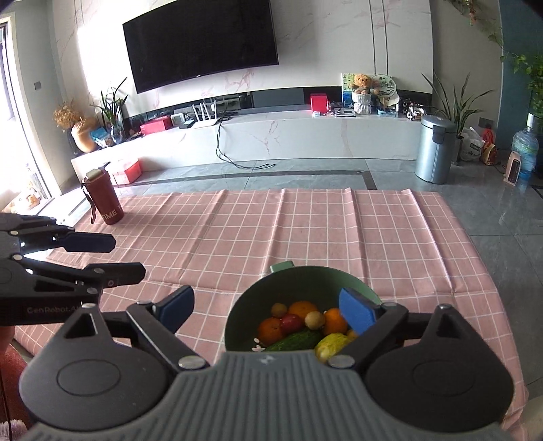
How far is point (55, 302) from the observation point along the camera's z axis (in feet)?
0.33

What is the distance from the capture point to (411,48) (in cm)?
126.8

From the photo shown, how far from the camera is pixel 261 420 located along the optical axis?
37mm

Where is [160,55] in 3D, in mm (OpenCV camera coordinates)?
(-815, -1316, 1477)

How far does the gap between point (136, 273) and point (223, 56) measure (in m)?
1.81

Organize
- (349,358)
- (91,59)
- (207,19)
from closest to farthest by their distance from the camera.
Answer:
(349,358) → (207,19) → (91,59)

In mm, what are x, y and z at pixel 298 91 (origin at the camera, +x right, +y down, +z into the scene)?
(229, -1040, 1714)

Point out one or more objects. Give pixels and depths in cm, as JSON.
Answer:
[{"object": "bowl", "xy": [305, 275], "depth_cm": 34.4}, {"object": "fruit", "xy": [302, 309], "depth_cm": 33.4}]

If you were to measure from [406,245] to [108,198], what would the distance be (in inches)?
29.61

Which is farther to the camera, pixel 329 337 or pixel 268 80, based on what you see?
pixel 268 80

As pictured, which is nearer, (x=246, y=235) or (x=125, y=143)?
(x=246, y=235)

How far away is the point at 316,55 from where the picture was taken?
1.47 metres

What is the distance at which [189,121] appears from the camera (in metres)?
1.85

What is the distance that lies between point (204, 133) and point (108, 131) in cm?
116.1

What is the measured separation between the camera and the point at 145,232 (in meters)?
0.59

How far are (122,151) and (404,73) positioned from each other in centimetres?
238.3

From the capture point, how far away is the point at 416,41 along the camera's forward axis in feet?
4.00

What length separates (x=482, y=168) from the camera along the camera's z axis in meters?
1.45
